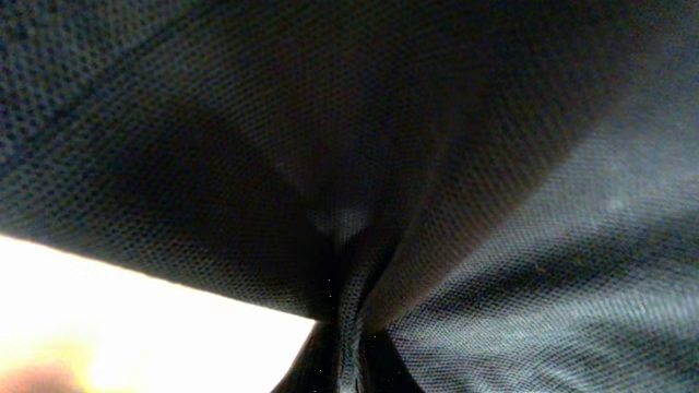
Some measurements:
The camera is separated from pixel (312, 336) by 73 mm.
